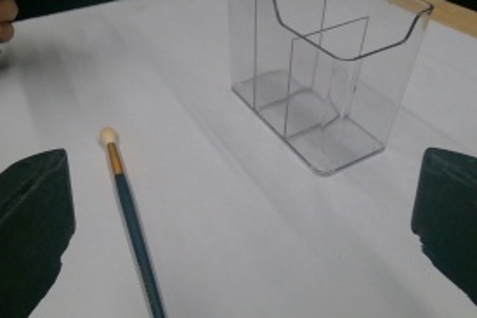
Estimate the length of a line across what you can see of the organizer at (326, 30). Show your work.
Physical span ≈ 13.2 cm
Edge pixels: (229, 36), (401, 96)
Span in the image = √((401 - 229)² + (96 - 36)²) = 182 px
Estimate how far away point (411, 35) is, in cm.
20.0
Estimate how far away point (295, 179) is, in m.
0.25
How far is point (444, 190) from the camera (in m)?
0.08
